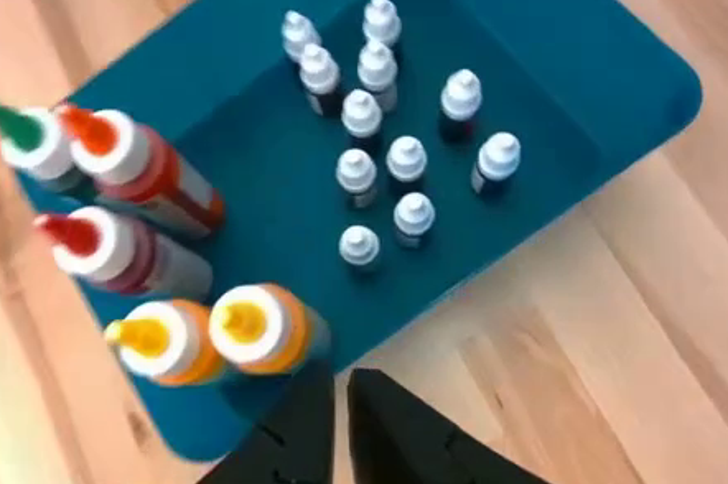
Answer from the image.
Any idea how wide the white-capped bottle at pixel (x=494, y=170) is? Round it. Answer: ~2 centimeters.
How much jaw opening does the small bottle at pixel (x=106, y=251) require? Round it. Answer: ~3 centimeters.
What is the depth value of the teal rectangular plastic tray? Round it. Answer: ~25 centimeters.
